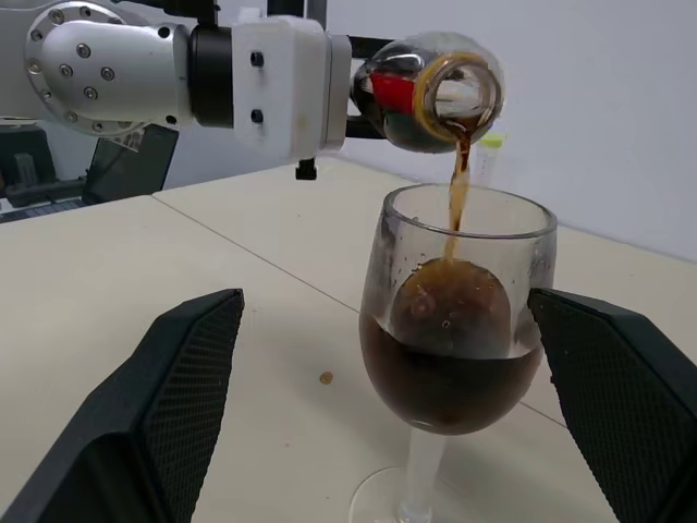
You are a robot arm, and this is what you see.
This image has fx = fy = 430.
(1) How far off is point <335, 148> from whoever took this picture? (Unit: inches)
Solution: 6.9 in
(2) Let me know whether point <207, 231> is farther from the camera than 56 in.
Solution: No
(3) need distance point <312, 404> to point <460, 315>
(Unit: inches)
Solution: 7.5 in
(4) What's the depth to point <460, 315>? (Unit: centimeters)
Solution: 14.7 cm
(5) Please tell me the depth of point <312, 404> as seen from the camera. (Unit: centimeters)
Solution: 30.6 cm
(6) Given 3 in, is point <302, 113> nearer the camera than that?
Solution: No
